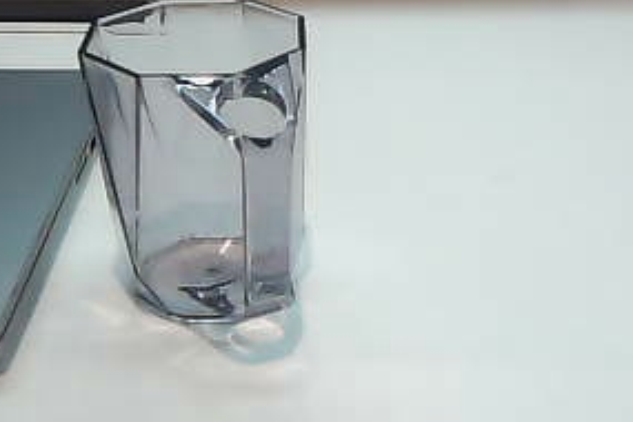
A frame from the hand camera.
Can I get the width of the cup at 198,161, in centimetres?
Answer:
7.0 cm
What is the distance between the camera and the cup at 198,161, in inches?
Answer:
13.0 in
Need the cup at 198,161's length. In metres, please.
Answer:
0.122 m
